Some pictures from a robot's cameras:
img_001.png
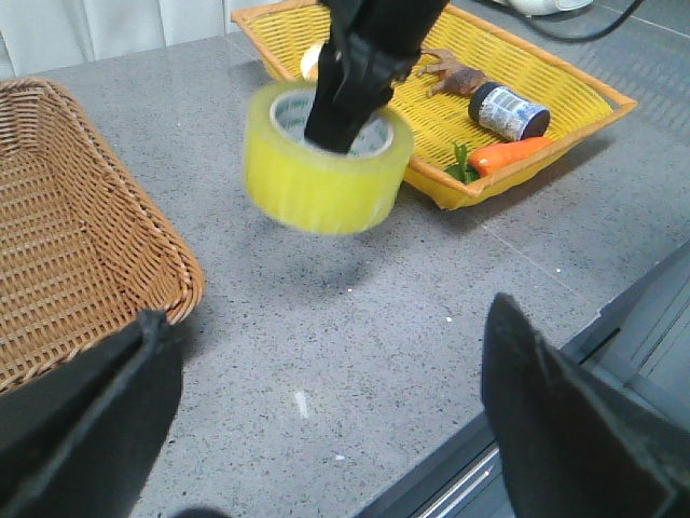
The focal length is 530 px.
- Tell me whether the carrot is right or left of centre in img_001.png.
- Right
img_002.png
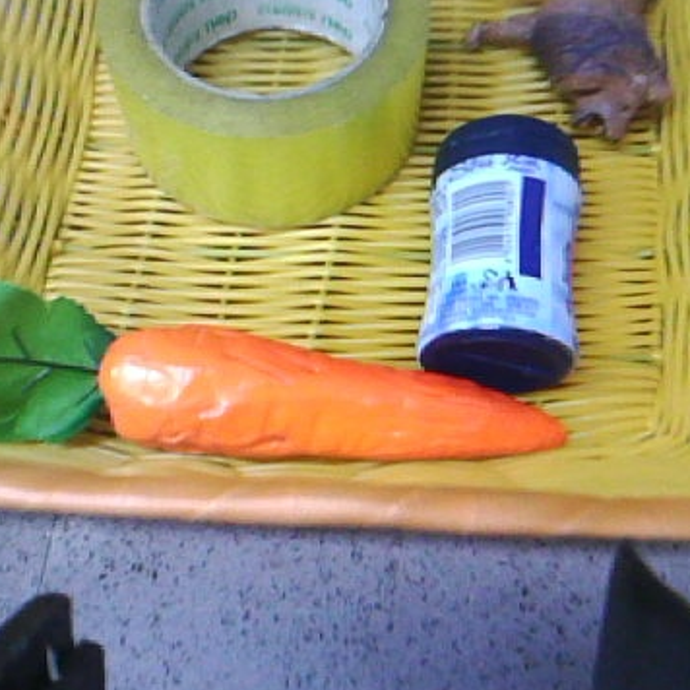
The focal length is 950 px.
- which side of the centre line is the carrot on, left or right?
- Left
